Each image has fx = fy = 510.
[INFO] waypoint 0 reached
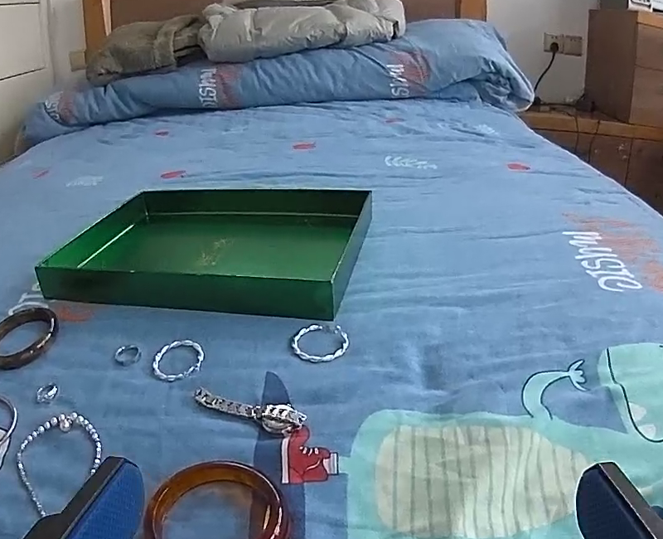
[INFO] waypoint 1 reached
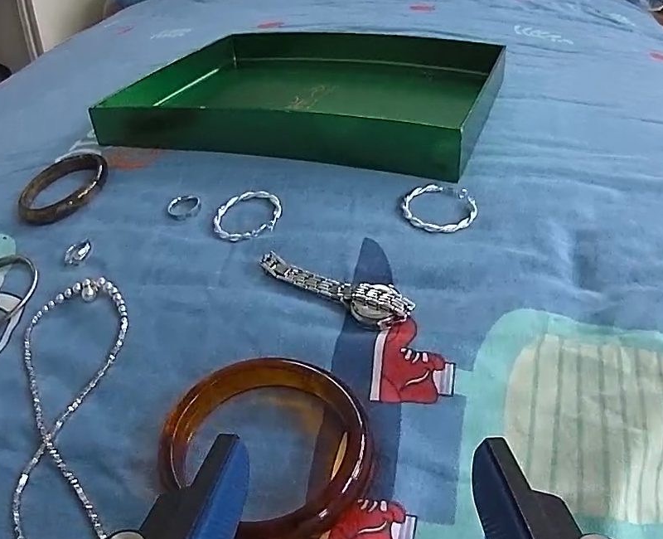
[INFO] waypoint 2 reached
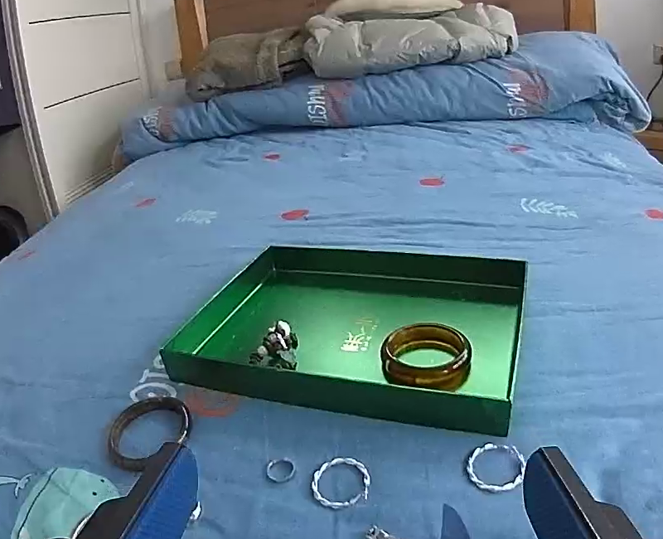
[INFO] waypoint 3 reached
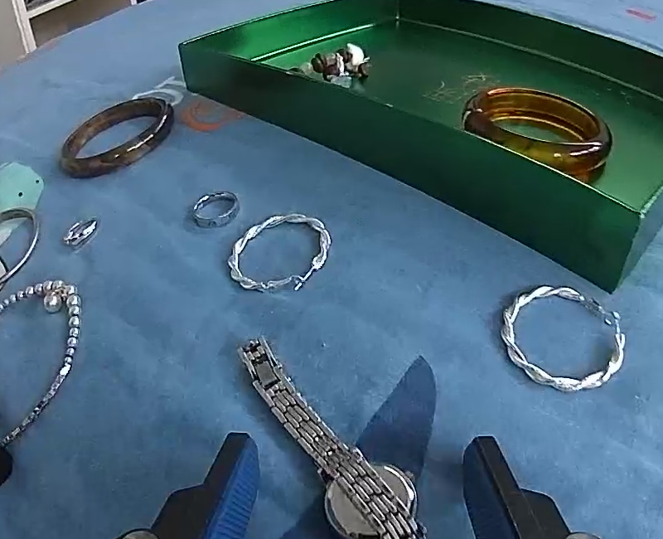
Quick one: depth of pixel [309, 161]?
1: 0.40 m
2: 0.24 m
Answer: 2
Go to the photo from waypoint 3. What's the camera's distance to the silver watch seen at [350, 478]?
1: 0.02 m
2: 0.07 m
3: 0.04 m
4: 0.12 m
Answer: 4
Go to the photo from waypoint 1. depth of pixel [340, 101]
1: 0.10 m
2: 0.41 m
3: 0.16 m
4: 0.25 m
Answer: 2
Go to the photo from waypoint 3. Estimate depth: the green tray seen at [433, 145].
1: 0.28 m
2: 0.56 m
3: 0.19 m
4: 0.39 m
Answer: 3
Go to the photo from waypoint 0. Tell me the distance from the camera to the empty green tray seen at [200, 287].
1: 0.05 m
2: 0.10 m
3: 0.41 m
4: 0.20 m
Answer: 3
